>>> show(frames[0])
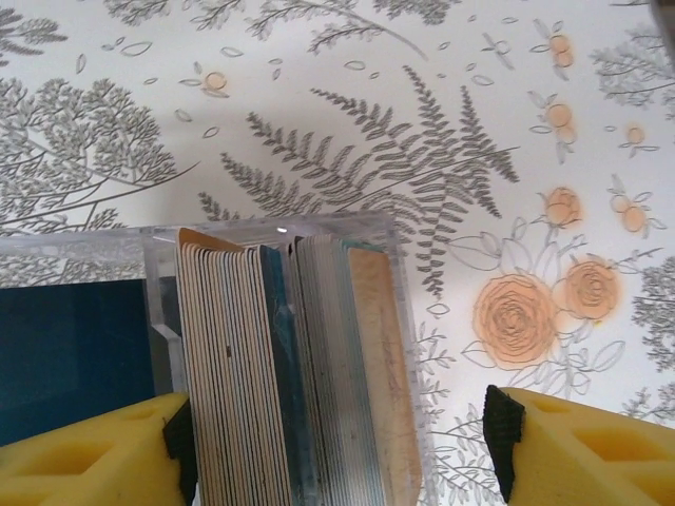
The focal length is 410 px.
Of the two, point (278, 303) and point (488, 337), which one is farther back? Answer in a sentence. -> Between point (278, 303) and point (488, 337), the object deeper in the scene is point (488, 337).
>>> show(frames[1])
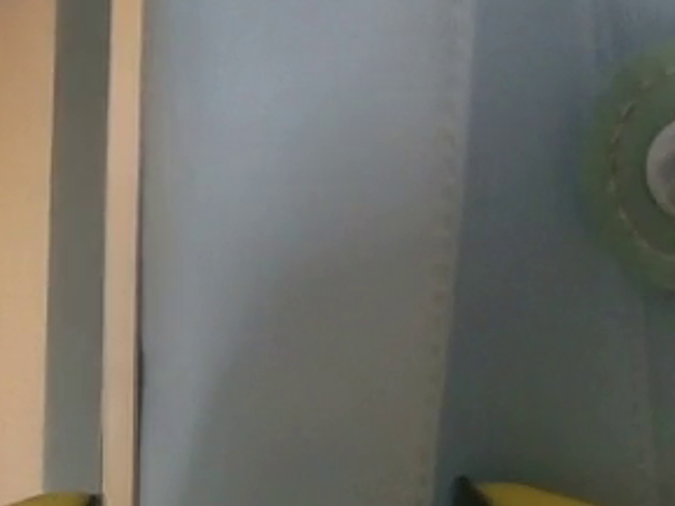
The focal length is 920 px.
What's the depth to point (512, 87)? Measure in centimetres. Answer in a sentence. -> By my estimate, point (512, 87) is 8.7 cm from the camera.
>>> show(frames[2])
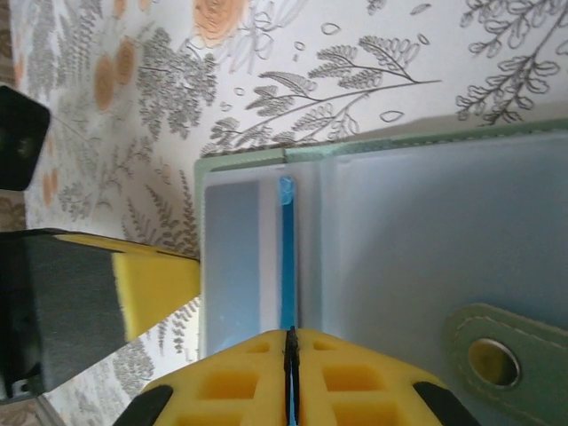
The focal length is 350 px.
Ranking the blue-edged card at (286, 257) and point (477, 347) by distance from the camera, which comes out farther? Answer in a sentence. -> Depth comparison of the blue-edged card at (286, 257) and point (477, 347): the farther is the blue-edged card at (286, 257).
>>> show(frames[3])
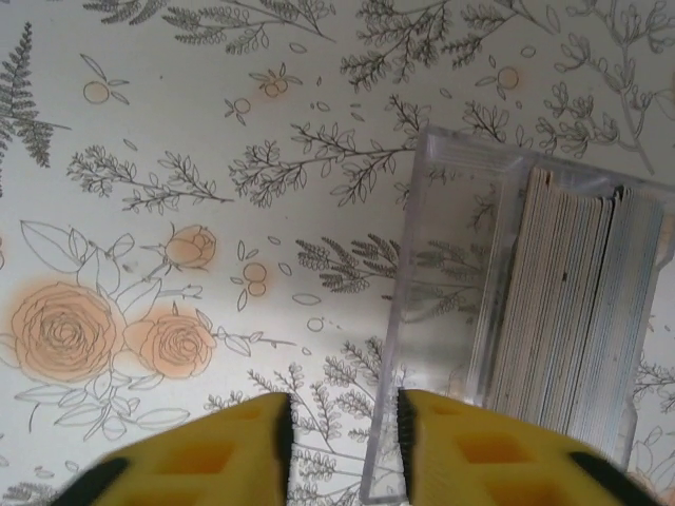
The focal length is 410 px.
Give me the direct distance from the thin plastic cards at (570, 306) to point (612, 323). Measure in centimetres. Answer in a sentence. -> The distance from the thin plastic cards at (570, 306) to point (612, 323) is 2.4 cm.
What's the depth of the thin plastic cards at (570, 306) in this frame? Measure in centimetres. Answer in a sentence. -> In camera coordinates, the thin plastic cards at (570, 306) have a depth of 18.4 cm.
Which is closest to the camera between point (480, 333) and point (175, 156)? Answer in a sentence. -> Out of point (480, 333) and point (175, 156), closest to the camera is point (175, 156).
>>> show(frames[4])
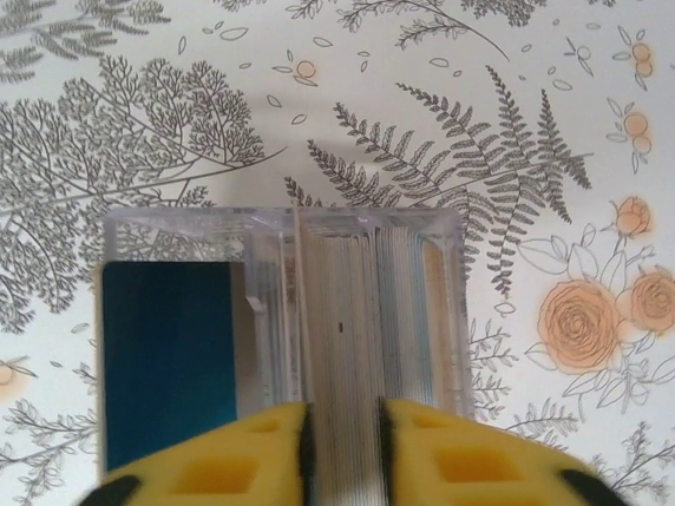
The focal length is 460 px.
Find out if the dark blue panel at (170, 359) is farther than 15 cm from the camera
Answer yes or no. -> no
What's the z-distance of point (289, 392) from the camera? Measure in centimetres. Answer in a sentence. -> Point (289, 392) sits 10.1 cm from the camera.
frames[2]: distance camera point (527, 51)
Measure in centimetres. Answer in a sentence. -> Along the camera's viewing axis, point (527, 51) is 7.3 cm out.
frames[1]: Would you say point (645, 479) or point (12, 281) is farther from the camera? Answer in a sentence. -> Between point (645, 479) and point (12, 281), the object deeper in the scene is point (12, 281).
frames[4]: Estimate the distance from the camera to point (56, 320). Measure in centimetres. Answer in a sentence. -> By my estimate, point (56, 320) is 16.4 cm from the camera.
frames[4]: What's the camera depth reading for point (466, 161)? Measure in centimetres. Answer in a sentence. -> From the lens, point (466, 161) is about 19.7 cm away.
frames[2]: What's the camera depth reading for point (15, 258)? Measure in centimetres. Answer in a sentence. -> Relative to the camera, point (15, 258) sits at a depth of 13.1 cm.
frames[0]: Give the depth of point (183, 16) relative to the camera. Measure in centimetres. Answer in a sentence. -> The scene depth at point (183, 16) is 16.5 cm.
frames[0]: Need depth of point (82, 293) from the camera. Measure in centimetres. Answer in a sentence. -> By my estimate, point (82, 293) is 13.7 cm from the camera.
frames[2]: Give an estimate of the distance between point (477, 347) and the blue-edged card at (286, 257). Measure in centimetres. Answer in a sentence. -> distance from point (477, 347) to the blue-edged card at (286, 257) is roughly 6.1 cm
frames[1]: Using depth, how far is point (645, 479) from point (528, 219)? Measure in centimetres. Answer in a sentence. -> Between point (645, 479) and point (528, 219), the distance is 2.5 cm.
